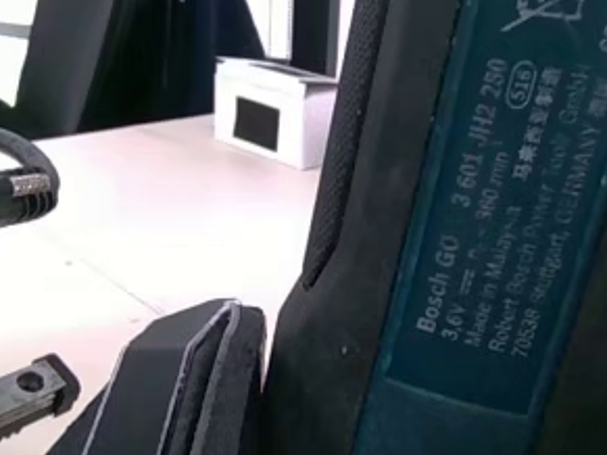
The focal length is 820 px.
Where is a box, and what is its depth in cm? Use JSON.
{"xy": [272, 109], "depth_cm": 70.1}
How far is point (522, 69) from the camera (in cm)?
6.1
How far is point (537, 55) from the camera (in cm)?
6.1
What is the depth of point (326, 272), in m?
0.072
